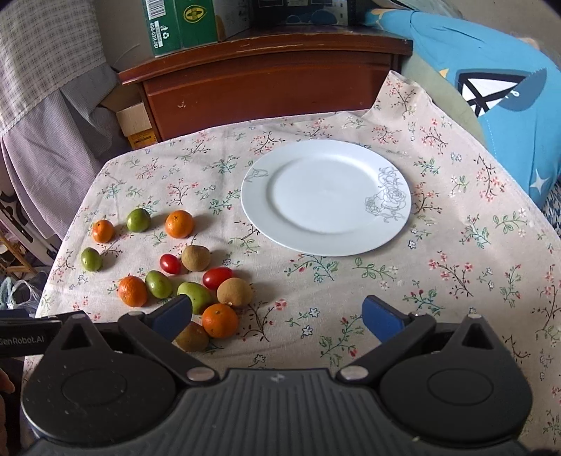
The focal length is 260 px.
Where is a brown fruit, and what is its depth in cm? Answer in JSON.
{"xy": [234, 292], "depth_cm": 21.5}
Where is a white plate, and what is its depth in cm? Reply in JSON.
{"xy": [318, 196], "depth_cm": 30.6}
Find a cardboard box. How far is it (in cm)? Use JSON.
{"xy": [178, 24], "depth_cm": 27.4}
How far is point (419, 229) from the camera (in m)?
0.259
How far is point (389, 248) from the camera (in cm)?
25.2
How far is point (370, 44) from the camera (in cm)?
31.1
